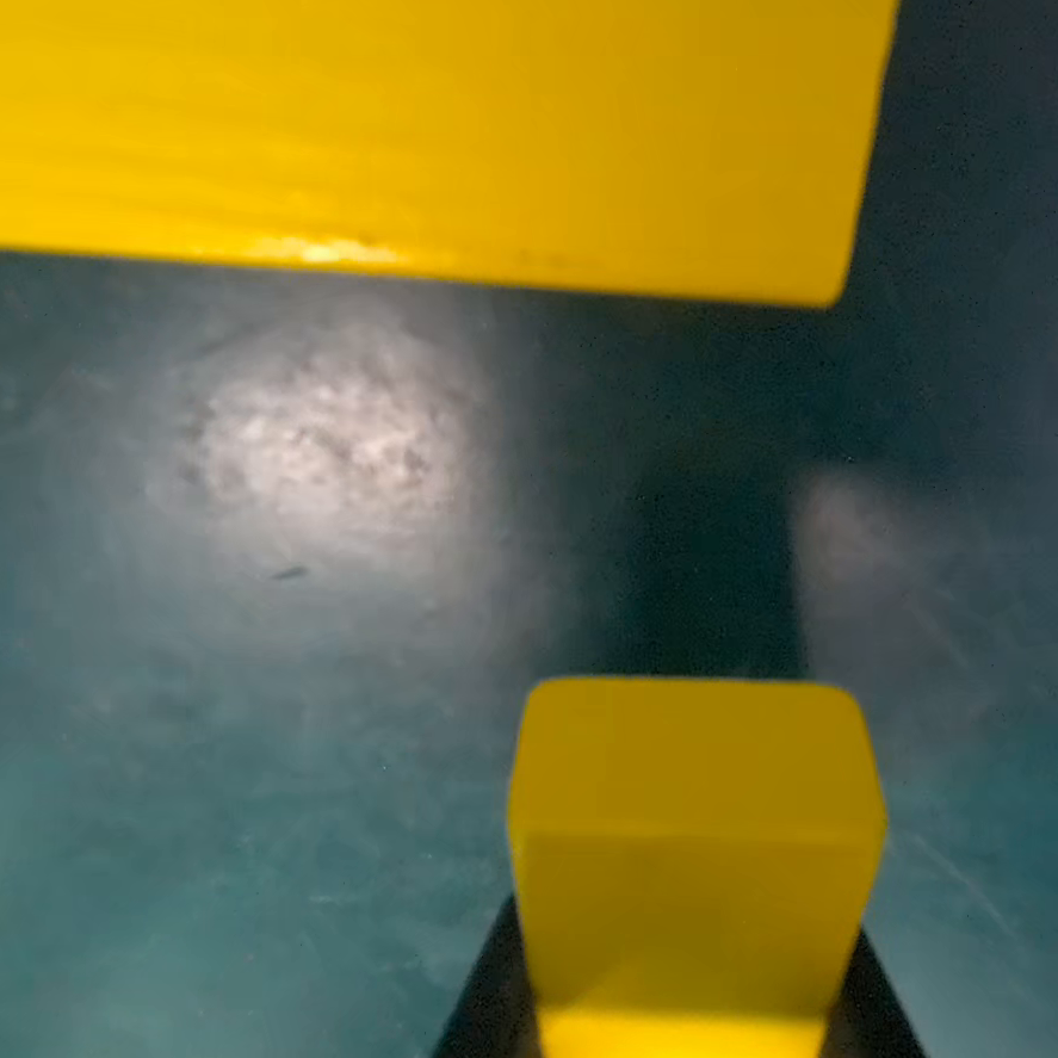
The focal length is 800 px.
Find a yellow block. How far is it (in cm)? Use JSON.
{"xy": [695, 798], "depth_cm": 6.4}
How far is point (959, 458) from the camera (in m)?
0.082
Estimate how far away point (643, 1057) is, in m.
0.082
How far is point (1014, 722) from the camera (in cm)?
10.1
